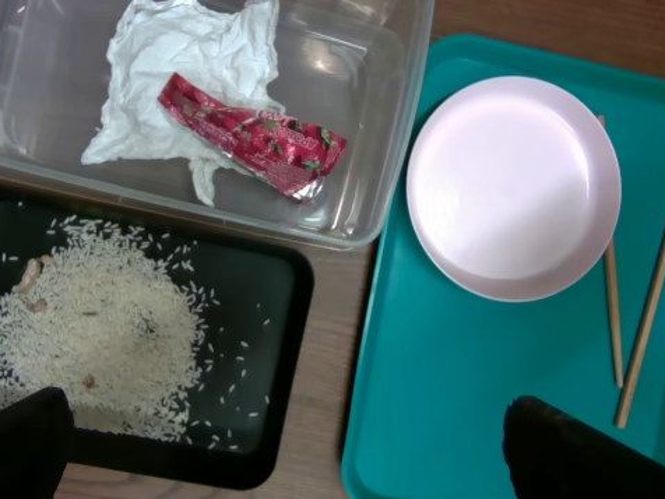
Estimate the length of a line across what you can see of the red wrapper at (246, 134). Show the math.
True span ~ 13.2 cm
Endpoints: (161, 94), (328, 173)
Span in pixels = sqrt((328 - 161)**2 + (173 - 94)**2) = 185 px
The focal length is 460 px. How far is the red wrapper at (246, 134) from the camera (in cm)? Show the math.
Depth = focal length * true span / span in pixels = 460 * 13.2 / 185 = 32.8 cm
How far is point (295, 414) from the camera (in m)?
0.38
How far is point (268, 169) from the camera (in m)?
0.34
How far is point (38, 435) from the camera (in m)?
0.08
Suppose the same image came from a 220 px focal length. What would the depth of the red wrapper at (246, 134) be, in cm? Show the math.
Depth = focal length * true span / span in pixels = 220 * 13.2 / 185 = 15.7 cm
